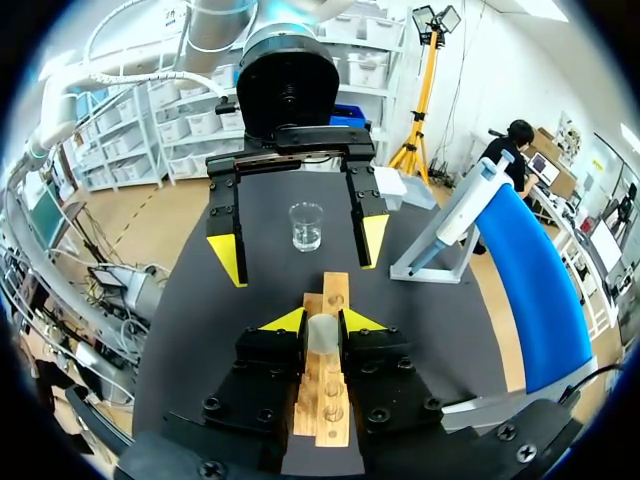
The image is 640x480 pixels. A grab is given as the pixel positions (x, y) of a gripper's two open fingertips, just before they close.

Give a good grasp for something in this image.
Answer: [[285, 226], [327, 225]]

